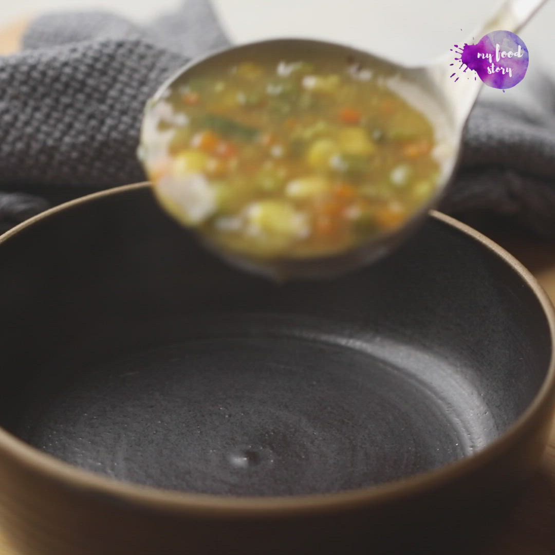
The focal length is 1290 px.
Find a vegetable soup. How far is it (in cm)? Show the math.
Location: (289, 156)
Edges: (143, 149), (438, 165)
Apparent size = sqrt((438 - 143)**2 + (165 - 149)**2) = 295 px
True size ~ 8.7 cm
Distance = focal length * true size / apparent size = 1290 * 8.7 / 295 = 38.0 cm
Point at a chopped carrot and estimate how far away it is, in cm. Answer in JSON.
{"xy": [390, 217], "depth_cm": 36.6}
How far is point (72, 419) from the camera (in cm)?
43.9
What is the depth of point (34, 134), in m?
0.501
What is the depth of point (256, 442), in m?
0.418
